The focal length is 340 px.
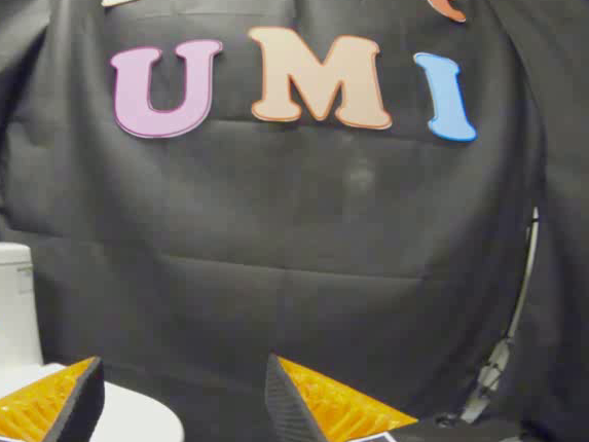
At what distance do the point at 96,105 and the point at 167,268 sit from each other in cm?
52.6

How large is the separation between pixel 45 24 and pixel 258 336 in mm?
1280

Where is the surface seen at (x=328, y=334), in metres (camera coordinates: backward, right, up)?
(-0.737, 0.090, -0.293)

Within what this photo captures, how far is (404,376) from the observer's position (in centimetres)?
75.4

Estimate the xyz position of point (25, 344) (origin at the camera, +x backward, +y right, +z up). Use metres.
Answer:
(-0.493, -0.546, -0.306)

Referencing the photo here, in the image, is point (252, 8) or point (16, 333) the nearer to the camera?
point (16, 333)

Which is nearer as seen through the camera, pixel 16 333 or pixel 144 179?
pixel 16 333

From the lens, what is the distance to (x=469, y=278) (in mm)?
759

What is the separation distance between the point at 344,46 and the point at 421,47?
0.232 meters

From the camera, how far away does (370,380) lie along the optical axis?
2.449 feet

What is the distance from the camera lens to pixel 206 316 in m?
0.724

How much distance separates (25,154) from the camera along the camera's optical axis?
2.232 feet

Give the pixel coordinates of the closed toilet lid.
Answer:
(135, 429)

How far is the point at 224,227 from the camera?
0.730 meters

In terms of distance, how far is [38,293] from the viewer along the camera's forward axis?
0.699 m

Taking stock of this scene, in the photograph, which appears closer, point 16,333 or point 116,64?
point 16,333

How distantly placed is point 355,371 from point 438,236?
0.410 meters

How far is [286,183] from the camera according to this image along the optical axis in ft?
2.422
